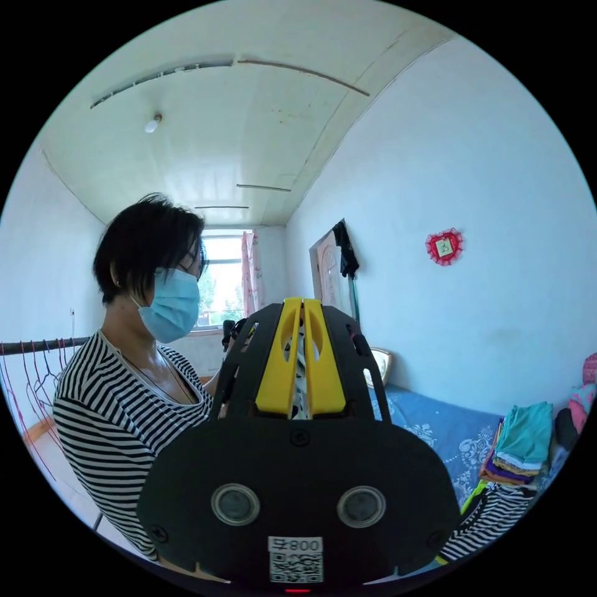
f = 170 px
Depth of the point at [443, 329] from the viewer? Tell me briefly.
Answer: About 108 cm.
Please compute the straight-line distance between the point at [214, 354] and the point at [217, 318]. Tell me briefly.
Answer: That's roughly 83 cm.
So which is further, the point at [447, 273] or the point at [234, 211]? Tell me briefly.
Answer: The more distant is the point at [234, 211].
How far does the camera sit from the point at [214, 354]? Tell me briefly.
Answer: About 360 cm.
Is the gap between the camera and the point at [217, 318] smaller than 170 cm? Reply YES or NO.
Answer: NO
Which one is more distant from the lens: the point at [249, 271] or the point at [435, 378]? Tell me briefly.
Answer: The point at [249, 271] is deeper.
